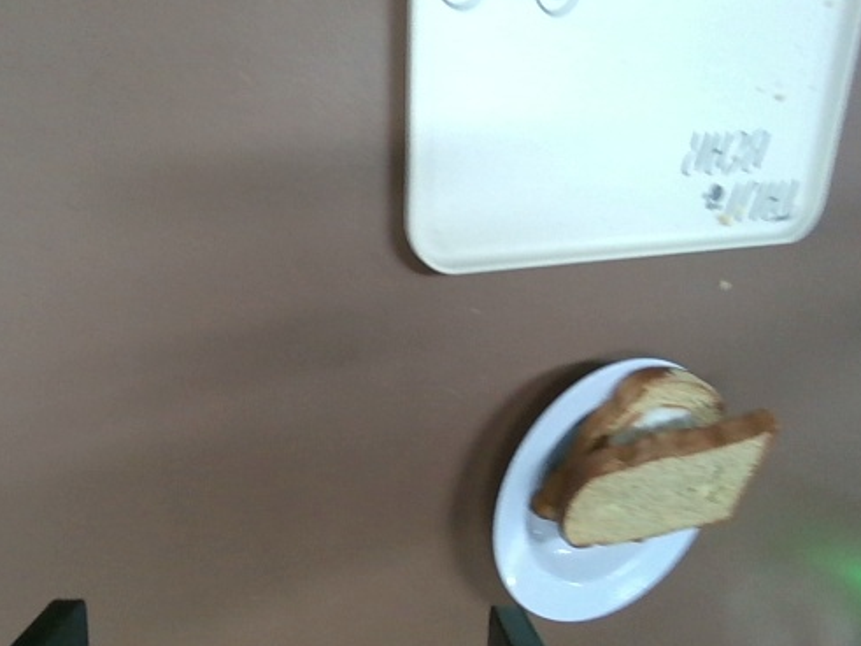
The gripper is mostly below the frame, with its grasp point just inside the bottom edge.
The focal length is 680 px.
In the photo, the slice at (x=674, y=480) is found to the right of the gripper.
Measured against the claw, the plate at (x=562, y=581) lies right.
In the gripper's forward direction, the gap from the tips to the slice at (x=674, y=480) measures thirty-one centimetres.
